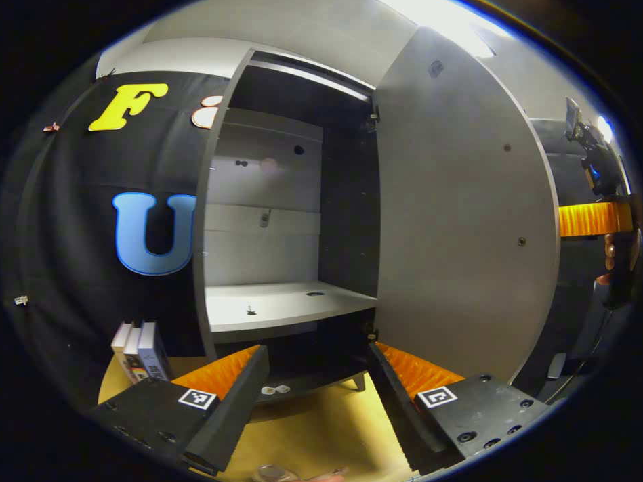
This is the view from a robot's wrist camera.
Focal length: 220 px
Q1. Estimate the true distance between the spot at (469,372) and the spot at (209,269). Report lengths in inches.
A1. Around 25.3 inches, point to point.

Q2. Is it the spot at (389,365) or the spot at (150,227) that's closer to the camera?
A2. Closer: the spot at (389,365)

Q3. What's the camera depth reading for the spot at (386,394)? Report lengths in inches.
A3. 3.5 inches, roughly.

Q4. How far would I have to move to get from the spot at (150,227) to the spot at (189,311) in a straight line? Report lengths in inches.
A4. It comes to 13.1 inches.

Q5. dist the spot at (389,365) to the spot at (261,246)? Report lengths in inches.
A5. The distance is about 20.2 inches.

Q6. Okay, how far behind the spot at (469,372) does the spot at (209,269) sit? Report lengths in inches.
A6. Something like 10.6 inches.

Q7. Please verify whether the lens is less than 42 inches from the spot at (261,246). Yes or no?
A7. yes

